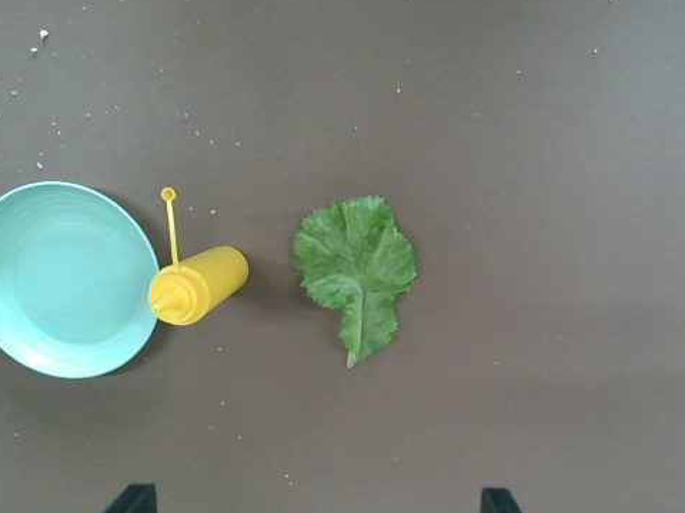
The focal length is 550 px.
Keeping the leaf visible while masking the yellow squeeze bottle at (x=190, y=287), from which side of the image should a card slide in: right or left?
left
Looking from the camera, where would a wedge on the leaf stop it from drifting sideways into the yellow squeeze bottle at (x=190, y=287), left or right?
left
